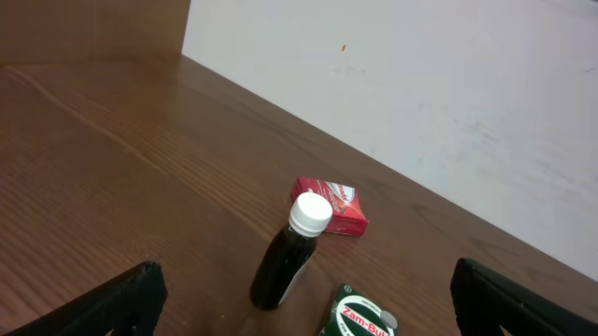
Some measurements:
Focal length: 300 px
Question: wrist cam says up or down from the gripper's centerline for the green Zam-Buk box seen at (x=358, y=318)?
Answer: Down.

Question: Need depth of the dark bottle from the camera. [cm]
Answer: 22.9 cm.

Question: The red box seen at (x=349, y=222) on the left side of the tool? True or false?
Answer: False.

Question: How far does the arm still need to advance before the fingertips are even with the white cap? [cm]
Answer: 10.9 cm.

Question: Tell me whether the green Zam-Buk box seen at (x=358, y=318) is left or right of the end effector.
Answer: Right.

